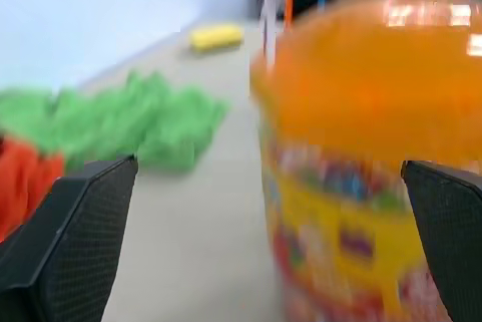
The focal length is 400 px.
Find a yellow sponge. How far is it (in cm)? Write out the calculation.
Location: (207, 38)
Edges: (190, 42), (242, 33)
Span in the image = √((242 − 190)² + (42 − 33)²) = 53 px
True span ≈ 10.4 cm
Distance from the camera = focal length × true span ÷ span in the image = 400 × 10.4 ÷ 53 = 78.5 cm
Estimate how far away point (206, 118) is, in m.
0.504
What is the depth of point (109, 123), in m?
0.515
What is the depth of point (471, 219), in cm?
7.4
